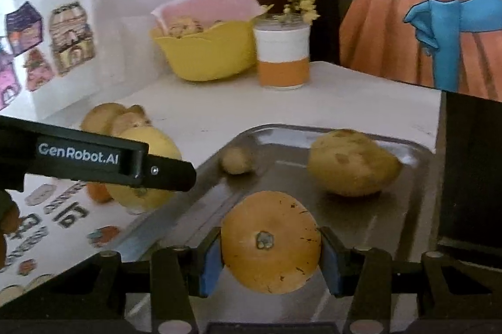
Moving from the pear at pixel (350, 163) to the orange at pixel (271, 241), does the horizontal pixel coordinate increase?
[1] no
[2] yes
1
Assuming identical actual sizes, which would cover fewer pixels: the pear at pixel (350, 163) or the orange at pixel (271, 241)?
[1] the orange
[2] the pear
2
After a 180-degree roll of the camera about its lens axis, is the pear at pixel (350, 163) pictured to the right or left of the orange at pixel (271, 241)?
[1] right
[2] left
2
Sweeping a ruler's edge top-to-bottom across the picture, which object does it meet first, the pear at pixel (350, 163) or the orange at pixel (271, 241)?
[1] the orange
[2] the pear
2
